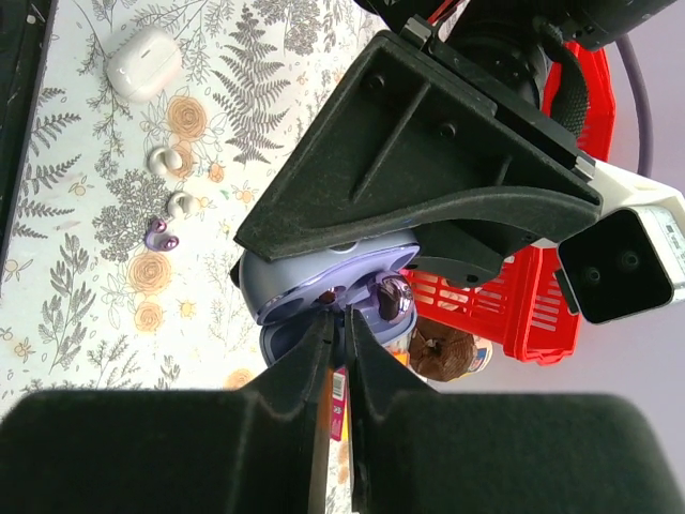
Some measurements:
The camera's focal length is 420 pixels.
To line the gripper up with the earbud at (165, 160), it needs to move 0.159 m left.
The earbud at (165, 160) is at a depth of 0.376 m.
